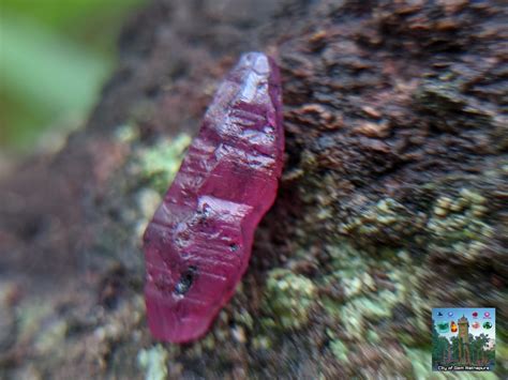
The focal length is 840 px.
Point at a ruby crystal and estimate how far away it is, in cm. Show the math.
Location: (214, 202)
Edges: (165, 339), (268, 57)
Size in pixels = √((268 − 165)² + (339 − 57)²) = 300 px
Real size ≈ 1.2 cm
Depth = focal length × real size / size in pixels = 840 × 1.2 / 300 = 3.4 cm
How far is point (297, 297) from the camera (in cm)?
3.5
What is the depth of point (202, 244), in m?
0.035
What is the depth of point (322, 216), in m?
0.036
